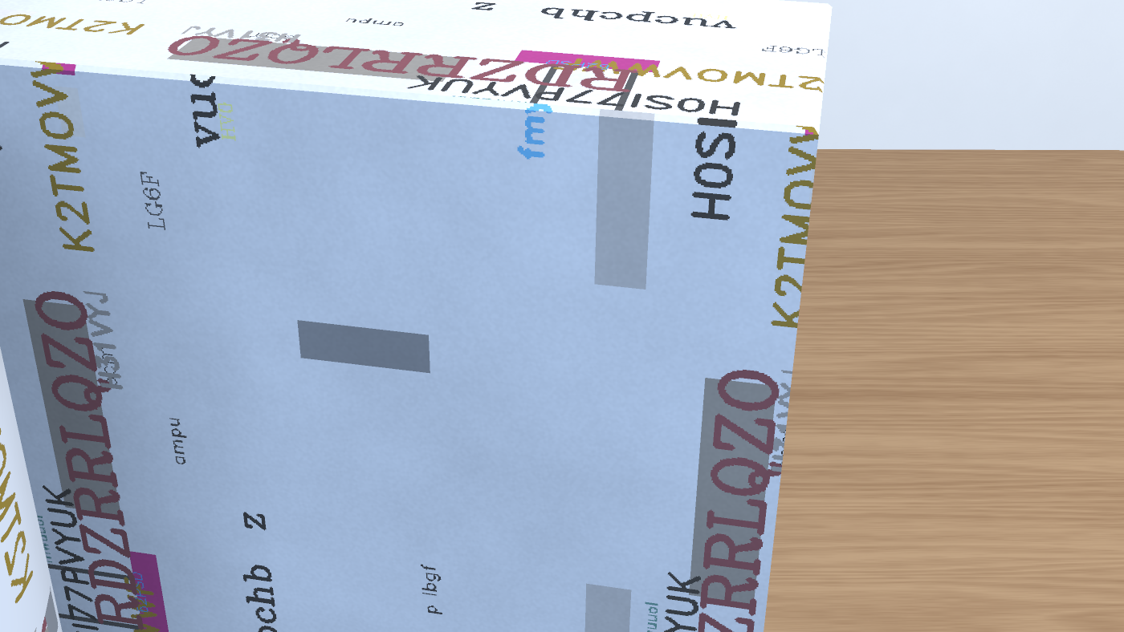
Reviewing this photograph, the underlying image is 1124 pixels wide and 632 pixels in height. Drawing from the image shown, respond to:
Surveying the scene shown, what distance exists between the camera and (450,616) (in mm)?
258

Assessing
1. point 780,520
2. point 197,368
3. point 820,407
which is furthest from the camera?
point 820,407

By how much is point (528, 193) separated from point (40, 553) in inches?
3.82

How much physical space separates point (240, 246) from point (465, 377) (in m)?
0.042

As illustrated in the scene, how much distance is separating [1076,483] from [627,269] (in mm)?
223

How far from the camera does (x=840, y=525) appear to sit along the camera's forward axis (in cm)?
37.0

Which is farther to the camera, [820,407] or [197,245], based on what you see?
[820,407]

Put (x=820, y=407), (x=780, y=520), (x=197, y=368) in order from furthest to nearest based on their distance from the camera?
(x=820, y=407)
(x=780, y=520)
(x=197, y=368)

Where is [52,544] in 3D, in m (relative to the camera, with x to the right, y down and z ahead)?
(-0.098, 0.044, 0.269)

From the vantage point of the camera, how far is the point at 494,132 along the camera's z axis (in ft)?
0.684

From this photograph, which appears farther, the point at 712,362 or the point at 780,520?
the point at 780,520

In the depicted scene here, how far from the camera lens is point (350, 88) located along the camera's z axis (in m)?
0.210

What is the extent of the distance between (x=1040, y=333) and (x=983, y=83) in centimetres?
30.0

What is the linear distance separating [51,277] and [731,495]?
120 millimetres

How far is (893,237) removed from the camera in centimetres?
51.8

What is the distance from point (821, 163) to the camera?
577 mm

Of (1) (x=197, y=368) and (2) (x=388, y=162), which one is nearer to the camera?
(2) (x=388, y=162)

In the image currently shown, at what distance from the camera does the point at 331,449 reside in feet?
0.801

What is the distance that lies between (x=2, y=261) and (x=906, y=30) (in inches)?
22.01

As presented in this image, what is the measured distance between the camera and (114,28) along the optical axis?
0.233 metres

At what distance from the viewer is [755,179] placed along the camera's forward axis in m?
0.204

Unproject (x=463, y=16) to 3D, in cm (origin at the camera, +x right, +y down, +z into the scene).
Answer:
(-1.7, -5.1, 24.1)

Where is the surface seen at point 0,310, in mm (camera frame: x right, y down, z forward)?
(-97, -1, 243)
